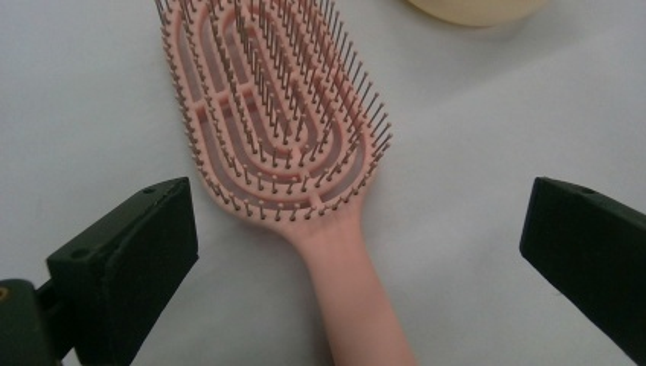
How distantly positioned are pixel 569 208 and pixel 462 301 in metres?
0.066

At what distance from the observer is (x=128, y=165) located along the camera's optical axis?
130mm

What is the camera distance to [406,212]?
0.138 meters

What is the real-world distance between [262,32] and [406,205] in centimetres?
9.7

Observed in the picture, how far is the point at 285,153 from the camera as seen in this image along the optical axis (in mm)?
127

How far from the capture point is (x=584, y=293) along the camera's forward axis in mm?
75

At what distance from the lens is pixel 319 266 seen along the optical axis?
0.107 meters

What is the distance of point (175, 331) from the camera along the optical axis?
115 millimetres

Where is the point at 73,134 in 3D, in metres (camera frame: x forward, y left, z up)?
(0.131, 0.099, 0.019)

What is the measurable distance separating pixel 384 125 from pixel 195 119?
0.080 m

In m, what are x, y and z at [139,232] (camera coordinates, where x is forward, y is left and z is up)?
(0.067, 0.037, -0.010)

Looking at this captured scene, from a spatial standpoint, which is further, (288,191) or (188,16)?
(188,16)

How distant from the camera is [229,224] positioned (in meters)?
0.128

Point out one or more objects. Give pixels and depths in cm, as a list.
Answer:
- brush handle (351, 292): 10.4 cm
- hairbrush (276, 124): 13.1 cm

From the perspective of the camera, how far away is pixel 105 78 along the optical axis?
0.455ft

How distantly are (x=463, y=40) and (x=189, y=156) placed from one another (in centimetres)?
14.4

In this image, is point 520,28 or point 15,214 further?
point 520,28

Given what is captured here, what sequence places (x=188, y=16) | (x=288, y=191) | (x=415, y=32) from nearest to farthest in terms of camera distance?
1. (x=288, y=191)
2. (x=188, y=16)
3. (x=415, y=32)
